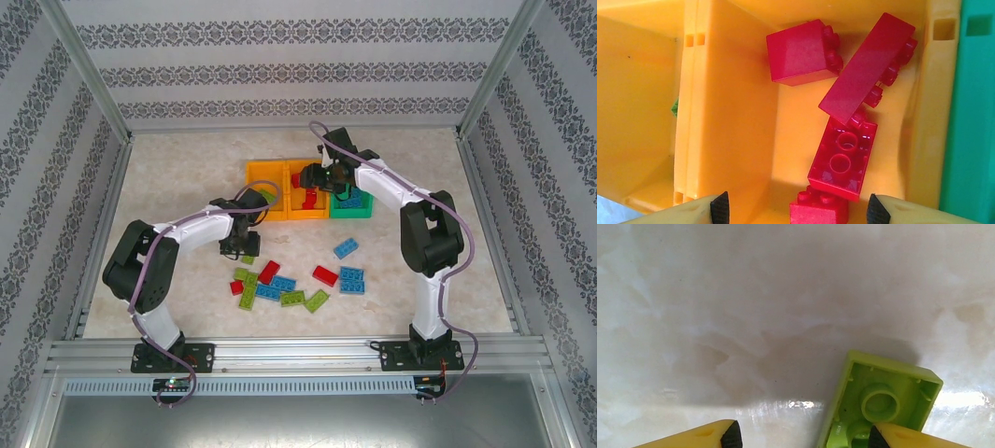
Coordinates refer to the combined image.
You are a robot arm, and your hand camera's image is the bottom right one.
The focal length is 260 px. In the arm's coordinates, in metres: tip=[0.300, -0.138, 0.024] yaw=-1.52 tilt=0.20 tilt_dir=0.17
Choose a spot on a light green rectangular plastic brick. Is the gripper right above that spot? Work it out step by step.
Light green rectangular plastic brick: pixel (850, 404)
Where the gripper would land: (805, 414)
Offset right in the image: about 0.017 m
Offset up in the image: about 0.010 m
Image right, in the arm's axes = (cos(yaw), sin(yaw)) = (cos(-1.52), sin(-1.52)) = (0.051, -0.999)
Image up, in the arm's axes = (-sin(yaw), cos(yaw)) = (0.999, 0.051)
Move = offset right * image right + offset up * image up = 0.017 * (0.051, -0.999) + 0.010 * (0.999, 0.051) = (0.011, -0.016) m
Goal = tip + move = (0.300, -0.138) + (0.011, -0.016) = (0.311, -0.154) m
Length of the move = sqrt(0.011^2 + (-0.016)^2) = 0.019 m
Lined up (within 0.02 m)? 0.019 < 0.02, so yes
